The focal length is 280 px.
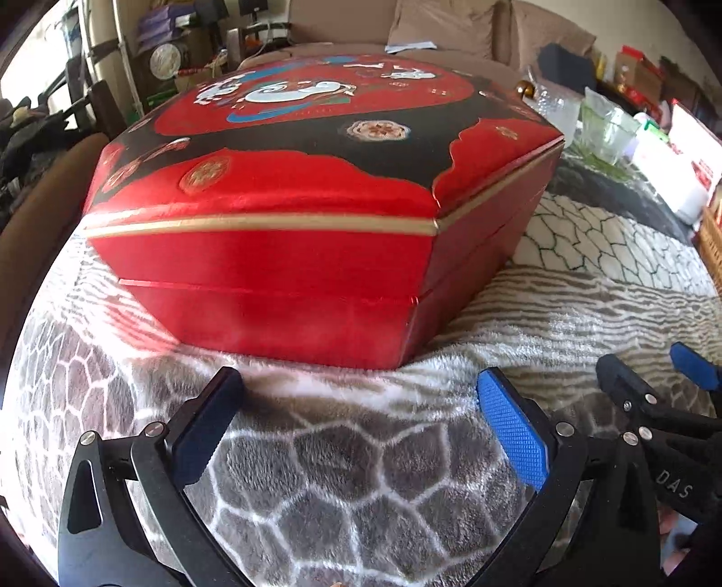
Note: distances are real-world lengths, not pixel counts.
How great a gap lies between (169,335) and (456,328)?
5.70 inches

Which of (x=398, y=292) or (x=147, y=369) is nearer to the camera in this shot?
(x=398, y=292)

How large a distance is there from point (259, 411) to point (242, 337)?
0.104 feet

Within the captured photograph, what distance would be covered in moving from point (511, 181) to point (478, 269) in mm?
40

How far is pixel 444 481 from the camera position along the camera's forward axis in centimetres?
8.5

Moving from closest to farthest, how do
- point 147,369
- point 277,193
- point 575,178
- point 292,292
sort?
point 277,193 < point 292,292 < point 147,369 < point 575,178

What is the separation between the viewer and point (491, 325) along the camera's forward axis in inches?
4.88

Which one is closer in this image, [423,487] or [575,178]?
[423,487]

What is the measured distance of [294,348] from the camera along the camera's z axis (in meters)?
0.102

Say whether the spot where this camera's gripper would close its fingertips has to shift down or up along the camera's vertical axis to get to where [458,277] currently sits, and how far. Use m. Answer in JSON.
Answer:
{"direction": "up", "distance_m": 0.039}

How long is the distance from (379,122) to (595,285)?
174mm

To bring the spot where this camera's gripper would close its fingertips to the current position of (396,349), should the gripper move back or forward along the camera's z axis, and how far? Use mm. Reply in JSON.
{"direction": "back", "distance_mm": 36}

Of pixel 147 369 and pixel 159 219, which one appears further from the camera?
pixel 147 369

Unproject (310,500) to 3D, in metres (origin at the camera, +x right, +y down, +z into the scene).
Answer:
(-0.018, 0.078, 0.082)

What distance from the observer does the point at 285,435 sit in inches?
3.80

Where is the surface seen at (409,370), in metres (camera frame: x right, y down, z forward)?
(0.021, 0.033, 0.113)

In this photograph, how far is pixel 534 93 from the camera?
0.223 m

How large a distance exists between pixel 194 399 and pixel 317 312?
5.5cm

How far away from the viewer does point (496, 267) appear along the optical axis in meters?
0.129

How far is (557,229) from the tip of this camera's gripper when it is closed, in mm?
175

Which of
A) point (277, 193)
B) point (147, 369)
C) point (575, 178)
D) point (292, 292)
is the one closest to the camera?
point (277, 193)

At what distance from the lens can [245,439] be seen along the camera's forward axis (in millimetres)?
94

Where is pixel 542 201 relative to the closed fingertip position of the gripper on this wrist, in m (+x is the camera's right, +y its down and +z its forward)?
(0.152, -0.110, 0.056)

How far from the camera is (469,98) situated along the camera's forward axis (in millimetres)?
95

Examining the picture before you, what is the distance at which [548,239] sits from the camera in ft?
0.526

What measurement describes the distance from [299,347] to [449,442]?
0.228ft

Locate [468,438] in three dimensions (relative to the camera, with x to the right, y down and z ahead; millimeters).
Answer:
(44, 58, 95)
